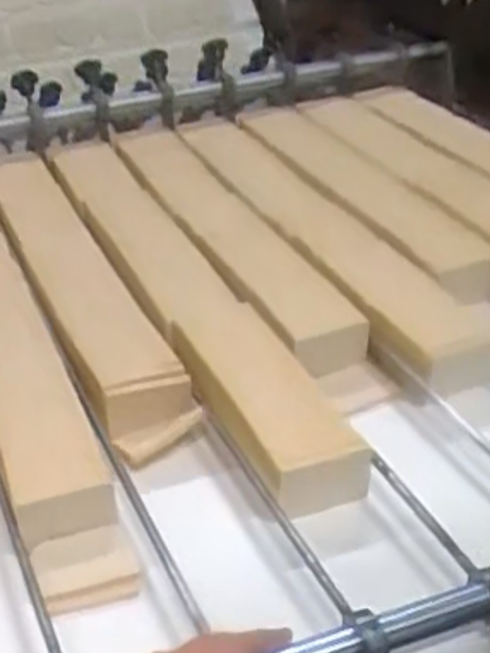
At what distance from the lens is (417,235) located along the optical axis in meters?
1.002

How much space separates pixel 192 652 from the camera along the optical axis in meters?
0.568

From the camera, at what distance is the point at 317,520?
0.749 metres

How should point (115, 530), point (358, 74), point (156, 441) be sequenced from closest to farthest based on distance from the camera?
point (115, 530) → point (156, 441) → point (358, 74)

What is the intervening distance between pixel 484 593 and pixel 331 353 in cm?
32.8

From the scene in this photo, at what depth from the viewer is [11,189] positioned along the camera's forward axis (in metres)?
1.147

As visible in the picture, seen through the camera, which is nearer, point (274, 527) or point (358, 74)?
point (274, 527)

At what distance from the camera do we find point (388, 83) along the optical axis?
1.364 metres

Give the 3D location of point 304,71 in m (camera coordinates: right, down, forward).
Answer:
(0.077, -0.338, 1.327)

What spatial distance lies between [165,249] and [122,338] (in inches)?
5.91

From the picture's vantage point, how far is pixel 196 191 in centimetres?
112.3

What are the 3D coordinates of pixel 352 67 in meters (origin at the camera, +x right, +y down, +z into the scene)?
(0.137, -0.335, 1.303)

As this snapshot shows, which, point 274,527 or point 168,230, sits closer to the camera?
point 274,527

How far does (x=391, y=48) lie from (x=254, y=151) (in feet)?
0.823

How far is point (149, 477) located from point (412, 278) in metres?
0.338

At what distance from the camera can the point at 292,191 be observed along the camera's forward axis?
1.075 m

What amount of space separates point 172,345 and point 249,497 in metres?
0.182

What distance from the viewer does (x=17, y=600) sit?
2.247ft

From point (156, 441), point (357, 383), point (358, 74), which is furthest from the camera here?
point (358, 74)

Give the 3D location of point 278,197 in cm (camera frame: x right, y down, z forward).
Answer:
(3.5, -13.9, 106.8)

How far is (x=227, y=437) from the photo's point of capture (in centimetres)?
78.6

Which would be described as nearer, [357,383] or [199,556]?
[199,556]

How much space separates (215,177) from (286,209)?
0.128 meters
